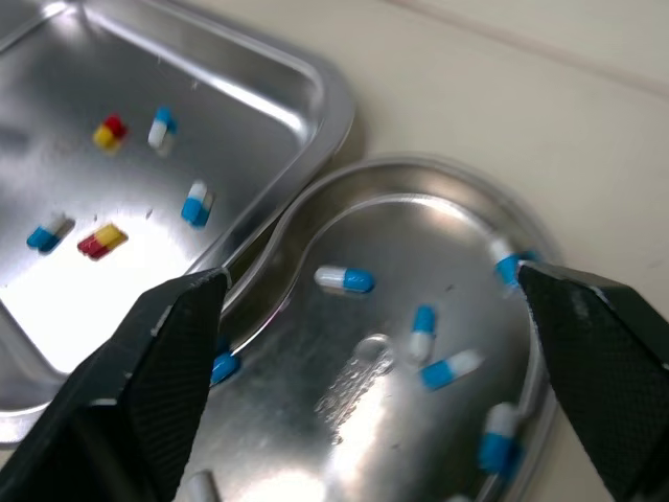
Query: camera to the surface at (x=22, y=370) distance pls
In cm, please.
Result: Looks like 16.1 cm.
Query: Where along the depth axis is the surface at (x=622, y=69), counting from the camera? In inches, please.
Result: I'd say 7.3 in.
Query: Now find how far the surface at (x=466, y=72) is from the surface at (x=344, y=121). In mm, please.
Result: I get 75 mm.
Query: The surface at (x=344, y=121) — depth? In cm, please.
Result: It's about 17.3 cm away.
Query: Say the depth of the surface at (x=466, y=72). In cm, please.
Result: 20.0 cm.
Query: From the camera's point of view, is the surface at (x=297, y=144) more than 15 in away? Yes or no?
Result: No
